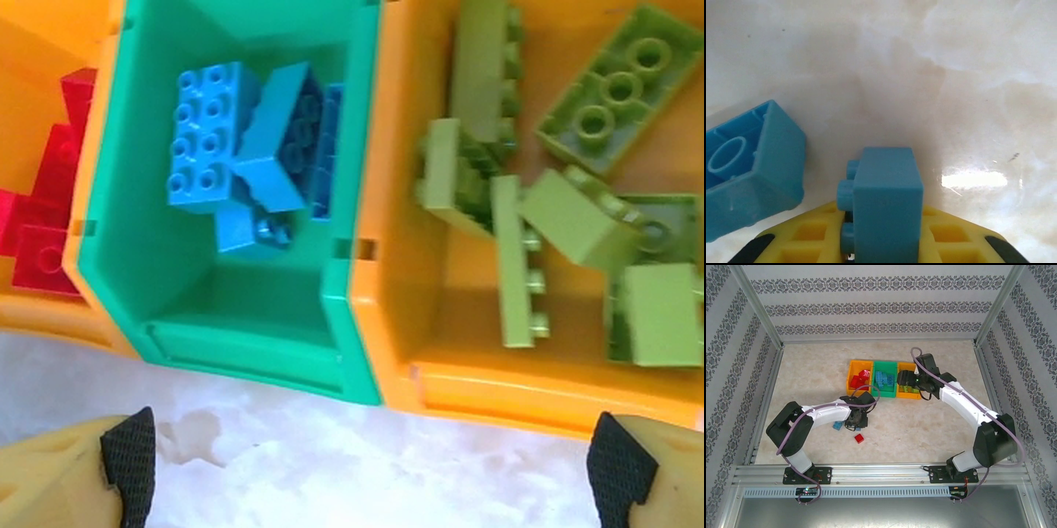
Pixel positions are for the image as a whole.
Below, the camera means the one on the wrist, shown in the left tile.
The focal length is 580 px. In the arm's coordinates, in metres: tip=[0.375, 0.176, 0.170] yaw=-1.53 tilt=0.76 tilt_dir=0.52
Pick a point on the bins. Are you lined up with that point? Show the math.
Bins: pixel (249, 345)
Going straight down, the gripper lands at: (501, 394)
Error right in the picture ≈ -0.101 m
Error up in the picture ≈ 0.017 m
Picture right, in the arm's axes = (cos(yaw), sin(yaw)) = (cos(-1.53), sin(-1.53)) = (0.041, -0.999)
Picture up, in the arm's axes = (-sin(yaw), cos(yaw)) = (0.999, 0.041)
Move = error right × picture right + error up × picture up = -0.101 × (0.041, -0.999) + 0.017 × (0.999, 0.041) = (0.013, 0.102) m
Goal = tip + move = (0.375, 0.176) + (0.013, 0.102) = (0.388, 0.278) m
Distance to move = √(0.013² + 0.102²) = 0.103 m
Lined up (within 0.02 m)? 0.103 ≥ 0.02, so no
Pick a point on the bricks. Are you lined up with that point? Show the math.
Bricks: pixel (209, 140)
Going straight down, the gripper lands at: (501, 394)
Error right in the picture ≈ -0.117 m
Error up in the picture ≈ 0.104 m
Picture right, in the arm's axes = (cos(yaw), sin(yaw)) = (cos(-1.53), sin(-1.53)) = (0.041, -0.999)
Picture up, in the arm's axes = (-sin(yaw), cos(yaw)) = (0.999, 0.041)
Move = error right × picture right + error up × picture up = -0.117 × (0.041, -0.999) + 0.104 × (0.999, 0.041) = (0.099, 0.121) m
Goal = tip + move = (0.375, 0.176) + (0.099, 0.121) = (0.474, 0.297) m
Distance to move = √(0.099² + 0.121²) = 0.156 m
Lined up (within 0.02 m)? 0.156 ≥ 0.02, so no
